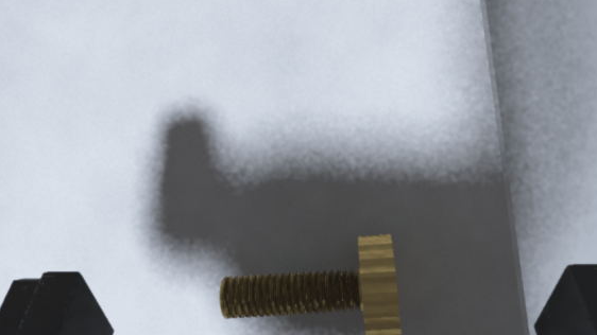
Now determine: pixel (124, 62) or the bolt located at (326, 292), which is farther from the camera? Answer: Pixel (124, 62)
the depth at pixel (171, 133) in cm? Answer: 16.3cm
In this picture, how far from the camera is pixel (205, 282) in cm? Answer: 16.2cm
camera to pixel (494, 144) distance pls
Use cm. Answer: 15.0cm
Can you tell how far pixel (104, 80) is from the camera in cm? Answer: 16.5cm
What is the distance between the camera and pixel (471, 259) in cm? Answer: 15.2cm
